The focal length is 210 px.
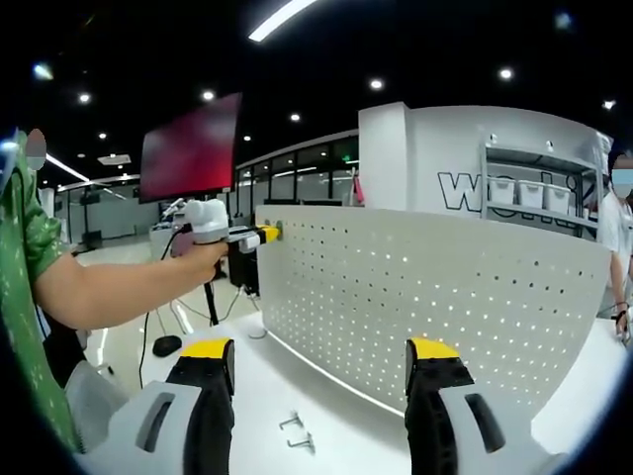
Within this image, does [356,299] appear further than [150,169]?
No

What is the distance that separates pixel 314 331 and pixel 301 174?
456.9cm

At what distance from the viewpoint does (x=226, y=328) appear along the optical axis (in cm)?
58.0

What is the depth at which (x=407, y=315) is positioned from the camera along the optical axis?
0.880 feet

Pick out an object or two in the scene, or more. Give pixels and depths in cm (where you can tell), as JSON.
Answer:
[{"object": "green sleeve", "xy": [42, 237]}, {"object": "white table", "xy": [297, 396], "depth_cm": 34.8}, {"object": "plate", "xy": [425, 297], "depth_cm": 24.8}]

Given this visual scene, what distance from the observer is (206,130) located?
571 millimetres

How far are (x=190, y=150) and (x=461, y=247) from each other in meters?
0.826

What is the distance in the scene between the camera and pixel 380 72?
1973mm

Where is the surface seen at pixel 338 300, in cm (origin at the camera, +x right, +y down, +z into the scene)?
(3.3, 9.9, 36.0)

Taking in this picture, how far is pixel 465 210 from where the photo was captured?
6.829 ft

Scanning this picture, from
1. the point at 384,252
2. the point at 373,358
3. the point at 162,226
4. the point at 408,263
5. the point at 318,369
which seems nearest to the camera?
the point at 408,263

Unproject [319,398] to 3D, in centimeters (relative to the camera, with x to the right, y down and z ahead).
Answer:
(0.0, 31.6, 34.4)

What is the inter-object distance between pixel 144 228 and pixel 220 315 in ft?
14.942

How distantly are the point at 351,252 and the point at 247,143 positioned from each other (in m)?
5.630

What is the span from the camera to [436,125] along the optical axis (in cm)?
211.6

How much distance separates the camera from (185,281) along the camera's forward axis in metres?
0.293

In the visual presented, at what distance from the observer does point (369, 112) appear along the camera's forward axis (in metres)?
2.478

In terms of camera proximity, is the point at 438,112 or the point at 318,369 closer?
the point at 318,369
